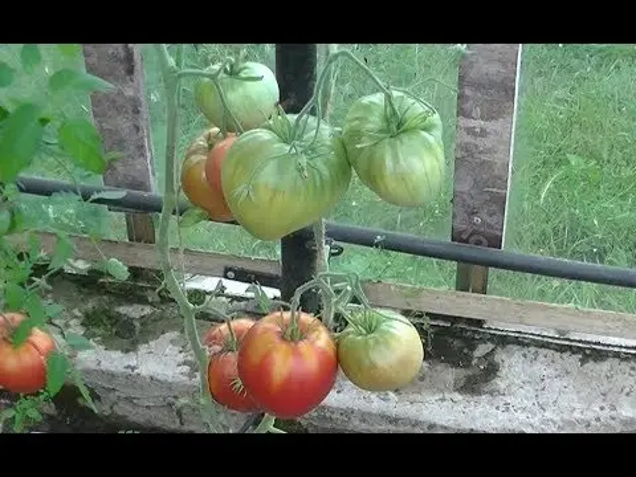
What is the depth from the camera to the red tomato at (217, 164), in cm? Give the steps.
Opposite edges: (230, 134), (216, 192)
Physical span across the line of sight ≈ 5.8 cm
Apparent span = √((230 − 216)² + (192 − 134)²) = 60 px
Focal length ≈ 940 px
Depth = focal length × physical span ÷ apparent span = 940 × 5.8 ÷ 60 = 90.9 cm
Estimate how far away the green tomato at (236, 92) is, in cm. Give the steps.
Opposite edges: (195, 96), (279, 96)
Physical span across the line of sight ≈ 8.0 cm
Apparent span = 279 − 195 = 84 px
Depth = focal length × physical span ÷ apparent span = 940 × 8.0 ÷ 84 = 89.5 cm
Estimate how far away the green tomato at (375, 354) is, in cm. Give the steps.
Opposite edges: (337, 349), (423, 349)
Physical span across the line of sight ≈ 8.6 cm
Apparent span = 423 − 337 = 86 px
Depth = focal length × physical span ÷ apparent span = 940 × 8.6 ÷ 86 = 94.0 cm
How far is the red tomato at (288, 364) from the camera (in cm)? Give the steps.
Opposite edges: (287, 311), (287, 418)
Physical span across the line of sight ≈ 10.6 cm
Apparent span = 418 − 311 = 107 px
Depth = focal length × physical span ÷ apparent span = 940 × 10.6 ÷ 107 = 93.1 cm
